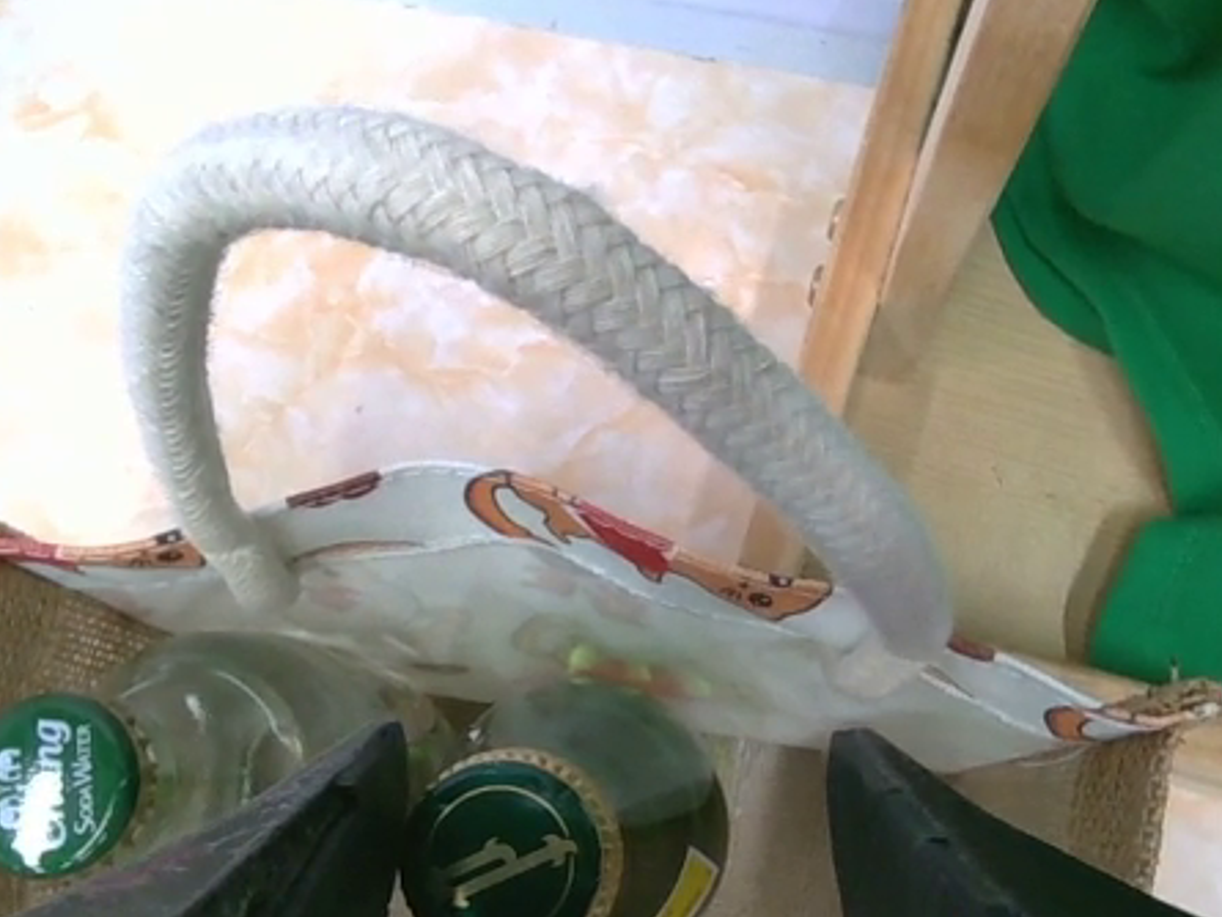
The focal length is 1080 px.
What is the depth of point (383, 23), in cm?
36.8
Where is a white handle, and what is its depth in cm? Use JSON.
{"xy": [374, 177], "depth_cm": 7.6}
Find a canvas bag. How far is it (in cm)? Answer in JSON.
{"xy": [470, 580], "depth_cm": 22.4}
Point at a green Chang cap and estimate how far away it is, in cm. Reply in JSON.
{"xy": [50, 772], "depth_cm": 15.2}
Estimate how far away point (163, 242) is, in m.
0.10
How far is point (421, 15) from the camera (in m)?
0.37
